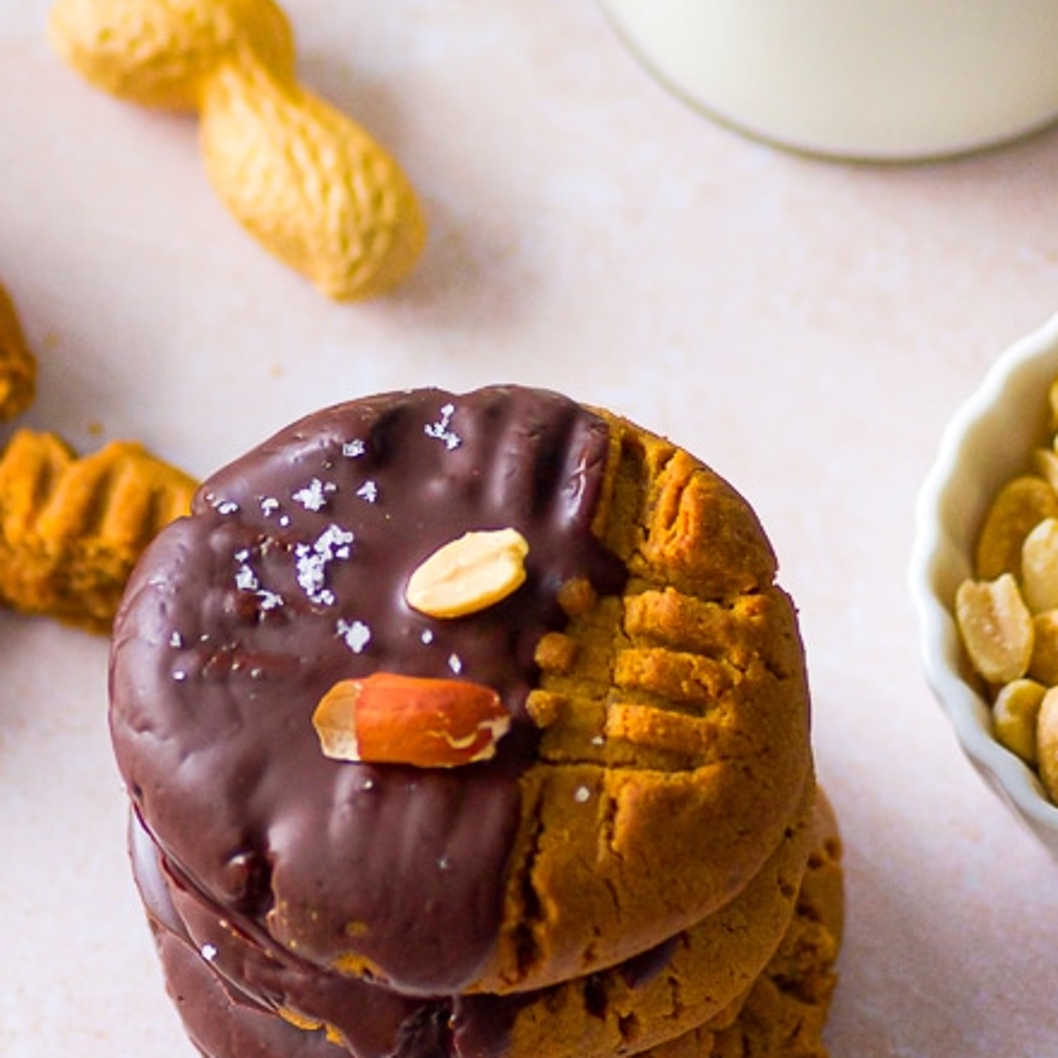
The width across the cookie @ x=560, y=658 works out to 5.9 centimeters.
